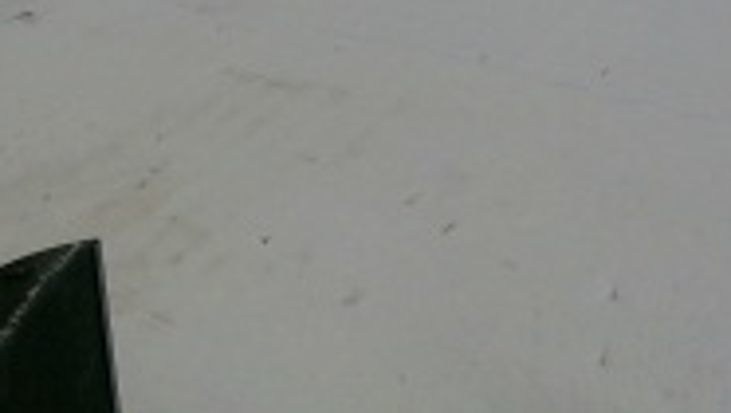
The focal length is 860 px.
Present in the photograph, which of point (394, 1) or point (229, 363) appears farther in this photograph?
point (394, 1)

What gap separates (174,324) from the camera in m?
0.187

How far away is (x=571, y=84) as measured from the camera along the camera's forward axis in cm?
25.8

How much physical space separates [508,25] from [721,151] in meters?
0.095

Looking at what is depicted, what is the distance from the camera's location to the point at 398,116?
251mm

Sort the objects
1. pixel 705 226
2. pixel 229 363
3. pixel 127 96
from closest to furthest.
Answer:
1. pixel 229 363
2. pixel 705 226
3. pixel 127 96

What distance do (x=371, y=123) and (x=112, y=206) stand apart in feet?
0.250

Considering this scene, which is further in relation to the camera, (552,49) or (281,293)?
(552,49)

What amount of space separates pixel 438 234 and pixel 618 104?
0.252 ft

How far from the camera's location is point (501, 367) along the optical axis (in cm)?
16.9

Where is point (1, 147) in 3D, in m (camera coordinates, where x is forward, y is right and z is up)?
(0.257, -0.110, 0.018)

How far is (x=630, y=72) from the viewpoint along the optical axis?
0.260m

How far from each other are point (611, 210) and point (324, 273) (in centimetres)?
7.1

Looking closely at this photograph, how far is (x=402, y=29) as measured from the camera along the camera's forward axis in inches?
11.74

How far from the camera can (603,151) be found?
22.7 centimetres

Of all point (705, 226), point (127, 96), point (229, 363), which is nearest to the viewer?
point (229, 363)

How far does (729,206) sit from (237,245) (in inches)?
4.63

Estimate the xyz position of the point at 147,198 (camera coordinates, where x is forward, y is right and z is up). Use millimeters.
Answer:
(228, -58, 2)

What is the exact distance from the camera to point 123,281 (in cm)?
20.0

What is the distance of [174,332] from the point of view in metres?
0.185

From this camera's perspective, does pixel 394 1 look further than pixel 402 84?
Yes

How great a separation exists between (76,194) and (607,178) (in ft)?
0.461

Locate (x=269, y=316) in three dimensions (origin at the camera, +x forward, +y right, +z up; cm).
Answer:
(18.6, -2.1, -2.4)
